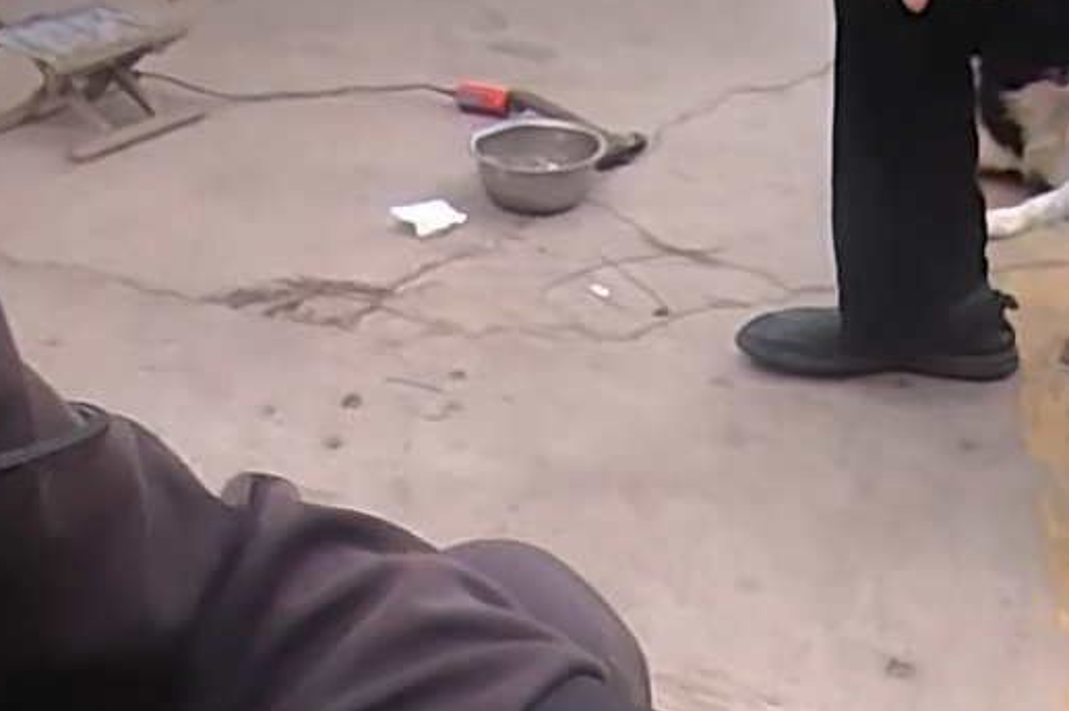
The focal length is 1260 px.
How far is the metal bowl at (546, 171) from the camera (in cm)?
171.8
